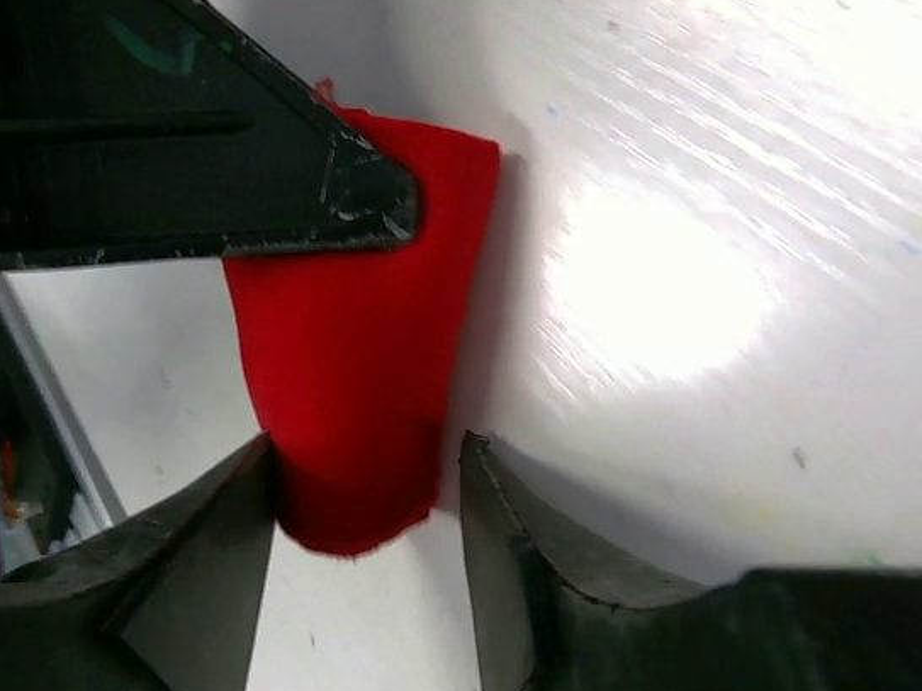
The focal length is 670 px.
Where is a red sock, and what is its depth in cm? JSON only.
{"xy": [347, 335], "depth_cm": 12.6}
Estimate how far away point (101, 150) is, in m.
0.116
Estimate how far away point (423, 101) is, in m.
0.144
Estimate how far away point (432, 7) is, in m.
0.139
